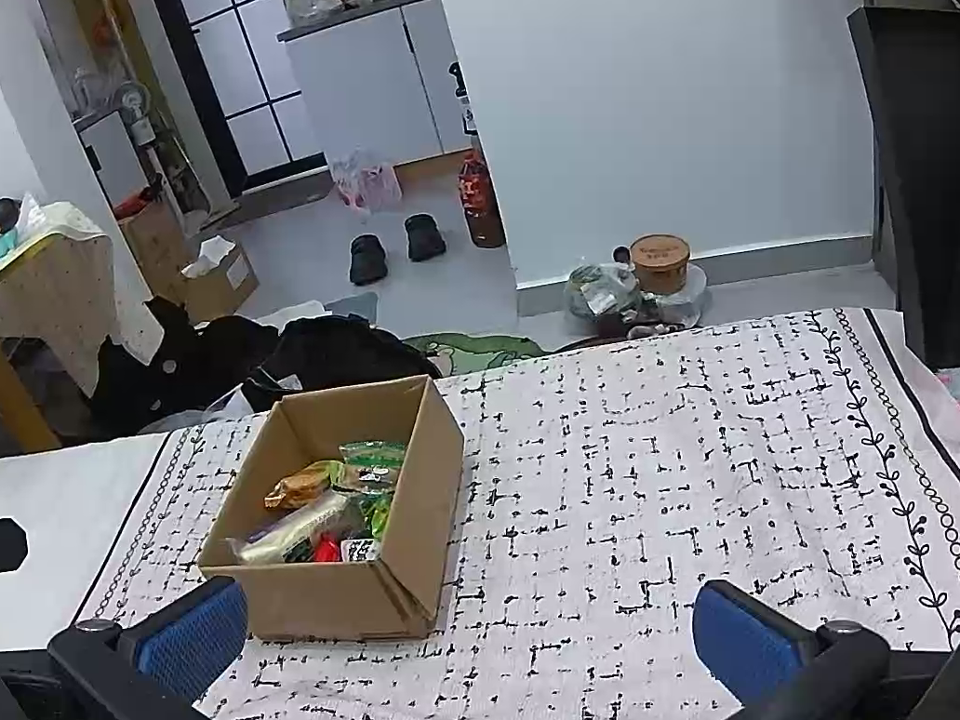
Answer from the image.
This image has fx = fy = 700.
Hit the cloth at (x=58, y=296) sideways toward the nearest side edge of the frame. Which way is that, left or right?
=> left
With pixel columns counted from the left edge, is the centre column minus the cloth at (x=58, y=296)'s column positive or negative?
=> positive
